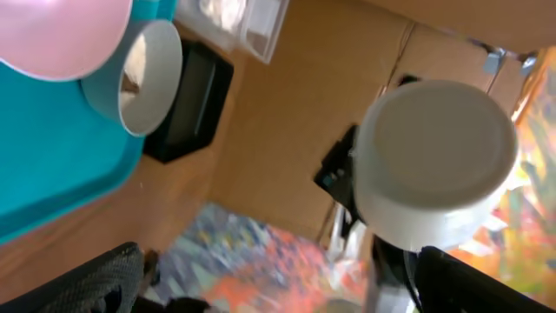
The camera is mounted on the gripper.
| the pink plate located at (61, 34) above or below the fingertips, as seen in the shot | above |
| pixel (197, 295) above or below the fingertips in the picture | below |
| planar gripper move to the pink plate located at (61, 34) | left by 14.7 centimeters, up by 6.4 centimeters |
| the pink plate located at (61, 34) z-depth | 18.9 centimeters |
